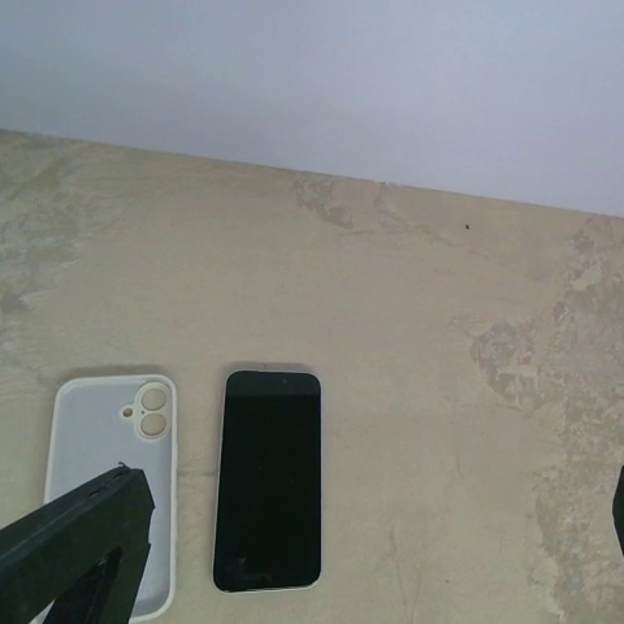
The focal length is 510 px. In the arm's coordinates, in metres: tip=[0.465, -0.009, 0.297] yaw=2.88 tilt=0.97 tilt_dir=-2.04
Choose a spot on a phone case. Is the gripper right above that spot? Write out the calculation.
Phone case: at (111, 421)
Spot straight below the gripper: (263, 560)
Offset right in the image ≈ -0.109 m
Offset up in the image ≈ 0.083 m
Image right, in the arm's axes = (cos(yaw), sin(yaw)) = (cos(2.88), sin(2.88)) = (-0.966, 0.259)
Image up, in the arm's axes = (-sin(yaw), cos(yaw)) = (-0.259, -0.966)
Move = offset right · image right + offset up · image up = -0.109 · (-0.966, 0.259) + 0.083 · (-0.259, -0.966) = (0.084, -0.108) m
Target = tip + move = (0.465, -0.009) + (0.084, -0.108) = (0.549, -0.117) m
Length of the move = √(0.084² + (-0.108)²) = 0.137 m
Lined up (within 0.02 m)? 0.137 ≥ 0.02, so no
